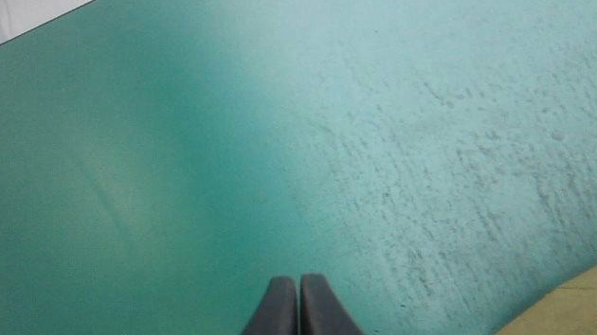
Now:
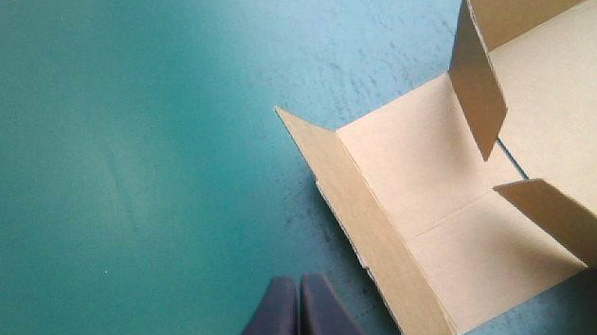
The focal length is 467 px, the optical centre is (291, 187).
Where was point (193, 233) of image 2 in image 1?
[205, 297]
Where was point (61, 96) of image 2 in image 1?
[70, 168]
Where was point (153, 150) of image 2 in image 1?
[161, 218]
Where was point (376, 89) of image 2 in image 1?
[367, 151]
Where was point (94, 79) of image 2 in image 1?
[100, 149]
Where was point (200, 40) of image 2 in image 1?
[199, 107]
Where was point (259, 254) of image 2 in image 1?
hidden
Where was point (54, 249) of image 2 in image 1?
[75, 317]
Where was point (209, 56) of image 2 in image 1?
[209, 123]
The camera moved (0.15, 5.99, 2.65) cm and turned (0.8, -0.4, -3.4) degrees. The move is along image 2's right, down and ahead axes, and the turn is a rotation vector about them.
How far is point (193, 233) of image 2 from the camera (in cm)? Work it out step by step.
Same point in image 1: (205, 297)
Lens distortion: small
Without the rotation = (205, 297) rotated by (-0.8, 0.4, 3.4) degrees = (202, 299)
Parallax in y = 299 - 233 = 66 px
Pixels from centre = 299 - 187 = 112 px
Depth = (focal length * move down - pixels from centre * move ahead) / parallax = (467 * 5.99 - 112 * 2.65) / 66 = (2797.33 - 296.8) / 66 = 2500.53 / 66 = 37.9 cm
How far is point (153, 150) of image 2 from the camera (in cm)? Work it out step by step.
Same point in image 1: (161, 218)
Lens distortion: small
Without the rotation = (161, 218) rotated by (-0.8, 0.4, 3.4) degrees = (163, 217)
Parallax in y = 217 - 150 = 67 px
Pixels from centre = 217 - 187 = 30 px
Depth = (focal length * move down - pixels from centre * move ahead) / parallax = (467 * 5.99 - 30 * 2.65) / 67 = (2797.33 - 79.5) / 67 = 2717.83 / 67 = 40.6 cm
